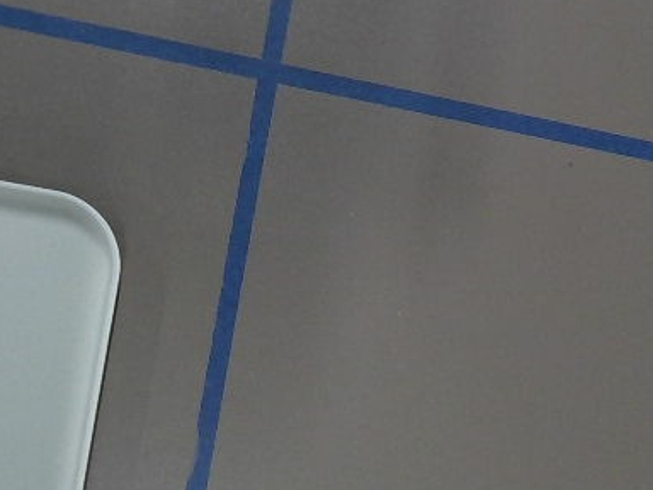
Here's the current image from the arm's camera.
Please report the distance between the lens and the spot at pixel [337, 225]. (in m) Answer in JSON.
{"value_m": 0.401}
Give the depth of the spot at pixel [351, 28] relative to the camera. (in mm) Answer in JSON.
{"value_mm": 409}
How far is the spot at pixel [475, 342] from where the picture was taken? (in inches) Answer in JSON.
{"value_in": 16.0}
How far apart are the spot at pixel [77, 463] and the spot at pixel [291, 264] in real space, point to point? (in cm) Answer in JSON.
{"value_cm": 14.3}
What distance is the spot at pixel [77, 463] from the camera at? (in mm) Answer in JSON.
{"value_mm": 371}
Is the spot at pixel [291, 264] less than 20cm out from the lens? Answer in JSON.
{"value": false}
